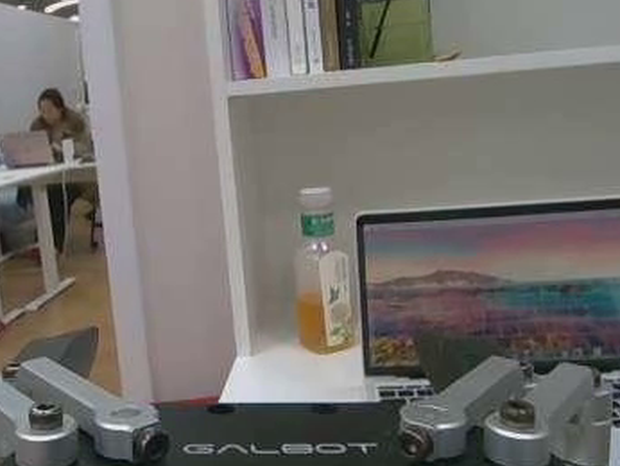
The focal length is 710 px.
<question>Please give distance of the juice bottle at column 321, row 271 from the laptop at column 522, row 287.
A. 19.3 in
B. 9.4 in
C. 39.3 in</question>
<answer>B. 9.4 in</answer>
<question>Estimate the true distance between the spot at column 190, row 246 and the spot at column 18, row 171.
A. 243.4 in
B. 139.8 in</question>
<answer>B. 139.8 in</answer>
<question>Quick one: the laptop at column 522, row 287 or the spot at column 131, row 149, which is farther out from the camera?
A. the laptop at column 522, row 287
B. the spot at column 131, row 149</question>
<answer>B. the spot at column 131, row 149</answer>
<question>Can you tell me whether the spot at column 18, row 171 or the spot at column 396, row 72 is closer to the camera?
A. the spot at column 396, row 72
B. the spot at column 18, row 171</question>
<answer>A. the spot at column 396, row 72</answer>
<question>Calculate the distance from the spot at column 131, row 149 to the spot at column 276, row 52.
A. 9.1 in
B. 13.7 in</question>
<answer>B. 13.7 in</answer>
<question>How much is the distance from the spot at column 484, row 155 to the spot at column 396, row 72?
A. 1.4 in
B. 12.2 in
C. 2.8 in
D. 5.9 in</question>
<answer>B. 12.2 in</answer>
